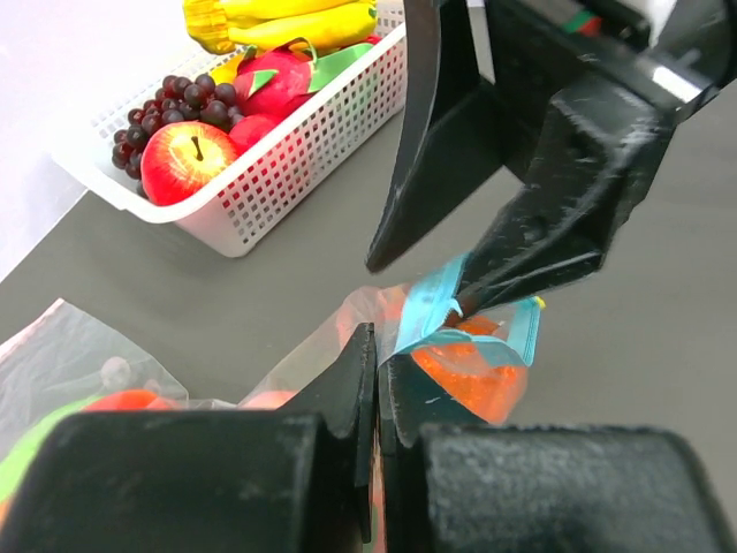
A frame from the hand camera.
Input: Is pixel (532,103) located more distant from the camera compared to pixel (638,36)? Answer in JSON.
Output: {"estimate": true}
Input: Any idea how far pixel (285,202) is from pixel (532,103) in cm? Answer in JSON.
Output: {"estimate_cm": 31.1}
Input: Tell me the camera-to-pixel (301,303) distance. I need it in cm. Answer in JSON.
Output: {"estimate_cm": 38.0}
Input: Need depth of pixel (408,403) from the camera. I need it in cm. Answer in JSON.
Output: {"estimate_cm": 8.5}
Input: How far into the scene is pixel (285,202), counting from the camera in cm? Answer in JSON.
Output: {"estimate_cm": 42.3}
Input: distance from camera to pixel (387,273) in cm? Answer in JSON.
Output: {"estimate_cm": 37.8}
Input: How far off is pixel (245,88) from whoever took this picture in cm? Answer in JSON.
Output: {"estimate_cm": 43.9}
